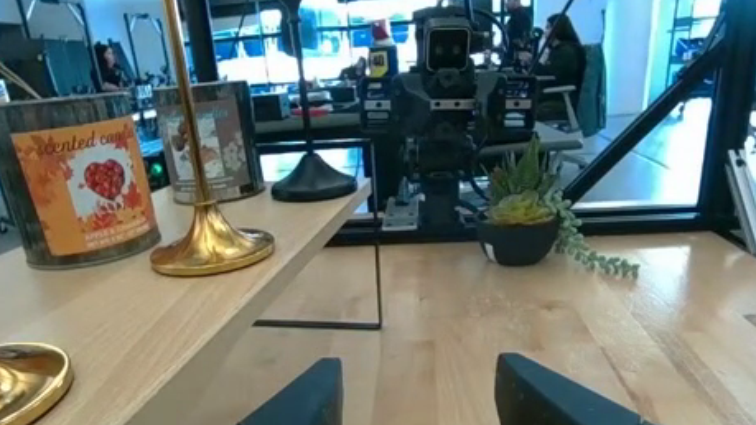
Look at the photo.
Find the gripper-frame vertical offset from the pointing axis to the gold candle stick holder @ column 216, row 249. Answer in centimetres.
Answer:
2.2 centimeters down
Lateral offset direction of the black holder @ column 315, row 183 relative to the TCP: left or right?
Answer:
Left
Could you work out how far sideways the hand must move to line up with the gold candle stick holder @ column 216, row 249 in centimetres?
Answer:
8.7 centimeters to the left
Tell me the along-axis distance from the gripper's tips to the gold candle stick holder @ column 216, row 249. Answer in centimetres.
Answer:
16.5 centimeters
